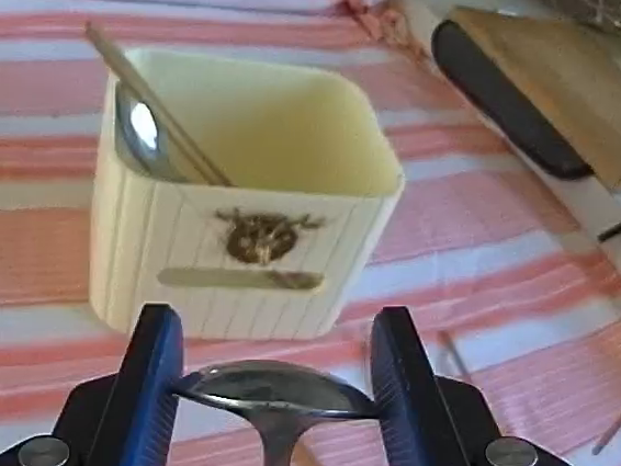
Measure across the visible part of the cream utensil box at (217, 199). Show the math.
True size ≈ 15.4 cm
Opposite edges: (95, 185), (388, 219)
Size in pixels = √((388 − 95)² + (219 − 185)²) = 295 px
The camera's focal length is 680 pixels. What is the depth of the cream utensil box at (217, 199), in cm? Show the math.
Depth = focal length × true size ÷ size in pixels = 680 × 15.4 ÷ 295 = 35.5 cm
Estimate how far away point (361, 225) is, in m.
0.358
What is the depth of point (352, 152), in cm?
42.0
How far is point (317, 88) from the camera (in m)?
0.442
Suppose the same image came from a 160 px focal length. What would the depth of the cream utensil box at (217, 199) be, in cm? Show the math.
Depth = focal length × true size ÷ size in pixels = 160 × 15.4 ÷ 295 = 8.4 cm
